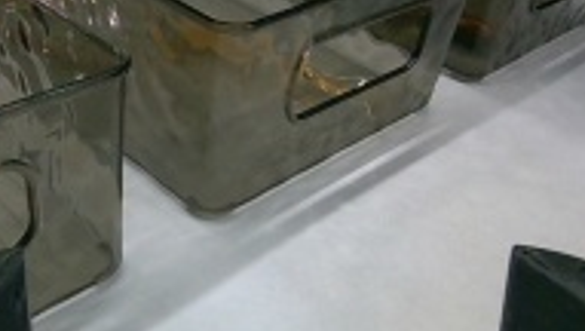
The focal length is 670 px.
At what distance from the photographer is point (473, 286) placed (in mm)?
240

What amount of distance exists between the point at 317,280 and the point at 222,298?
0.035 meters

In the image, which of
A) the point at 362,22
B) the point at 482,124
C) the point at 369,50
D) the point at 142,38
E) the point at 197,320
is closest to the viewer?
the point at 197,320

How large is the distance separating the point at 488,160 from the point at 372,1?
0.102 m

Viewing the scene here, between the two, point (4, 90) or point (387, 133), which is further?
point (387, 133)

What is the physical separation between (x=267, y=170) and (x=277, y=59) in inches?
1.92

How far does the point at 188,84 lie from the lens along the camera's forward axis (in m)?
0.220

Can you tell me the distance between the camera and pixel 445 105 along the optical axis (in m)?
0.344

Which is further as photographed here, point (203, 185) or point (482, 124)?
point (482, 124)

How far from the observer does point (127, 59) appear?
0.175 metres

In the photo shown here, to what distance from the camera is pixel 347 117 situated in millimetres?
280

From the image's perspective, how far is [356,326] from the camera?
0.215 meters

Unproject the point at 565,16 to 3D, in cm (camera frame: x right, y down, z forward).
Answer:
(15.5, -8.4, 41.3)

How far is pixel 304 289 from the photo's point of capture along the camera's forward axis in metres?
0.225

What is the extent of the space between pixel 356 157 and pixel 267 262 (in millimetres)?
80

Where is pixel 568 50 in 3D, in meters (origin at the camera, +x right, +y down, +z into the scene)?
(0.160, -0.066, 0.420)

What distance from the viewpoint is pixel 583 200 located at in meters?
0.295

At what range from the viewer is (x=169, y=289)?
0.214 metres

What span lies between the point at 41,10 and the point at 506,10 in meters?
0.234

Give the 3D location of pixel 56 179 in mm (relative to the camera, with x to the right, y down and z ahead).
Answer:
(-63, 3, 172)

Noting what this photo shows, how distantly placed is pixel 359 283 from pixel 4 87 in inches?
5.65

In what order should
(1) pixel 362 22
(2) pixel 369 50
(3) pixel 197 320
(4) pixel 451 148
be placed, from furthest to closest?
(2) pixel 369 50, (4) pixel 451 148, (1) pixel 362 22, (3) pixel 197 320

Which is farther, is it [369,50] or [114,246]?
[369,50]
